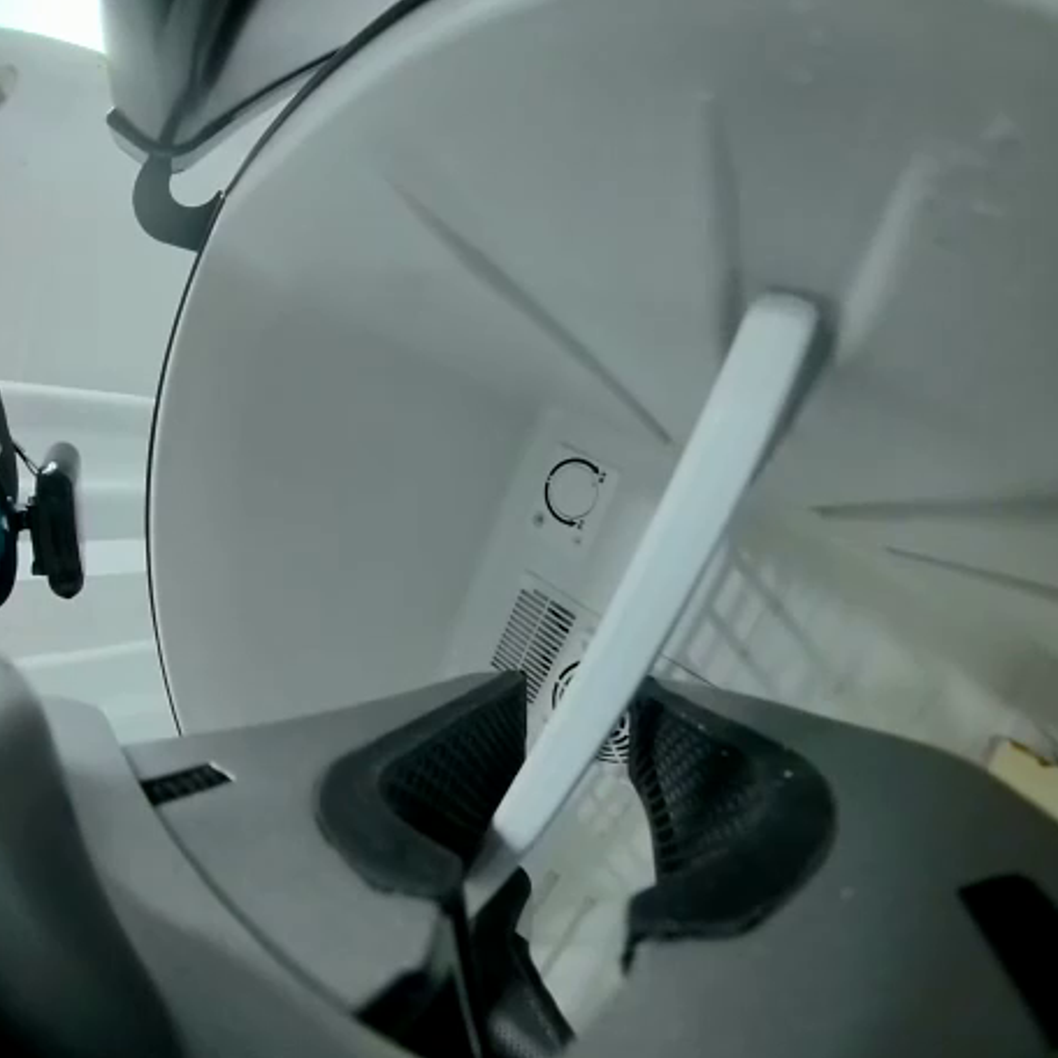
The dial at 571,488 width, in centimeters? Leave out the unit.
3.9

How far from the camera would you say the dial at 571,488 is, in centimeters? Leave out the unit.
23.0

